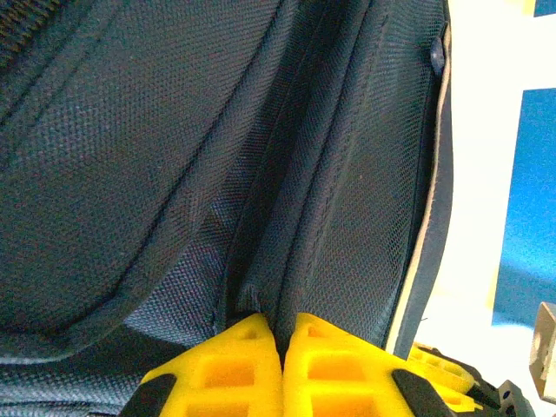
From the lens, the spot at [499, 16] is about 0.564 metres away.
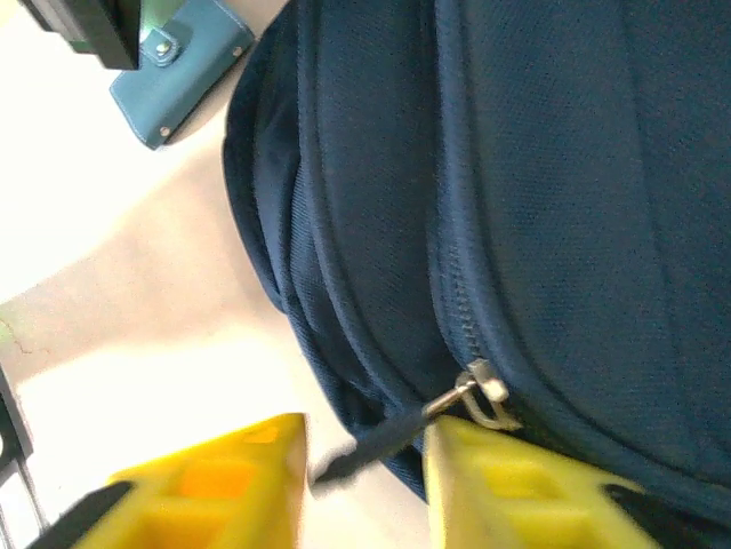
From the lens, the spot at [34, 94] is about 0.387 metres away.
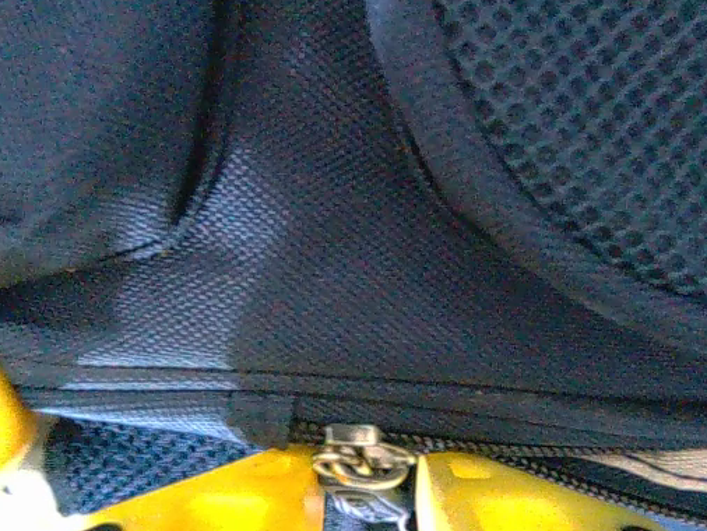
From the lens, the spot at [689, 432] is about 0.075 metres away.
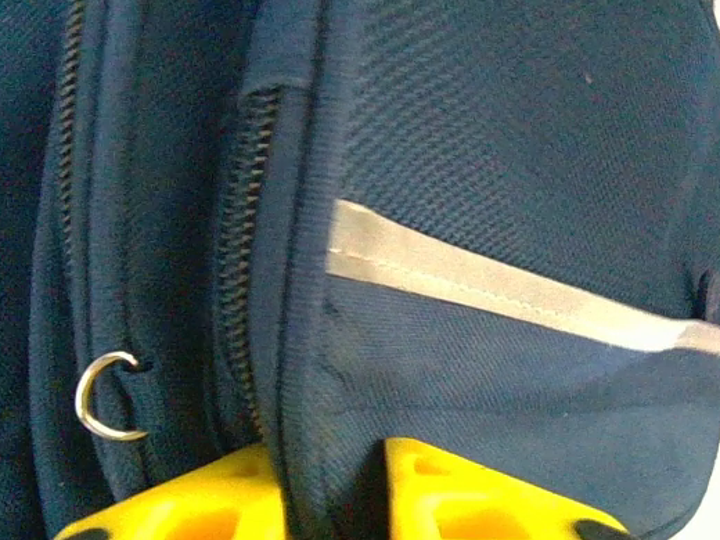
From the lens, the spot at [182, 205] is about 0.080 metres away.
